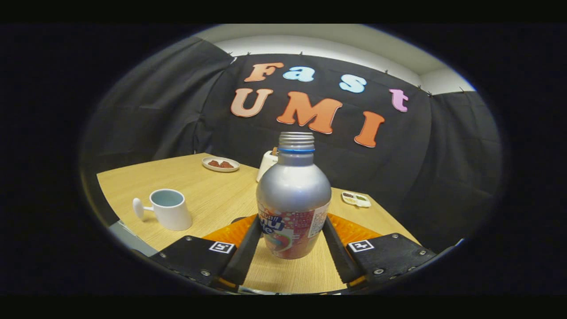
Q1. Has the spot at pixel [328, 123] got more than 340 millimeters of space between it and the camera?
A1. Yes.

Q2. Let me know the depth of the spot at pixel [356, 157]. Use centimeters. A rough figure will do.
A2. About 82 centimeters.

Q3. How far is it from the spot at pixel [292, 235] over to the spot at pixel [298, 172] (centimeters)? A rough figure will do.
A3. Estimated: 6 centimeters.

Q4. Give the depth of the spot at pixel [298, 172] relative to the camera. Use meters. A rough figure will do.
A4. It's 0.10 meters away.

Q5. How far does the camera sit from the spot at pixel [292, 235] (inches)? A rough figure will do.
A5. Estimated at 4 inches.

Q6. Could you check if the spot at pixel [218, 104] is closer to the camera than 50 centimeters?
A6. No.

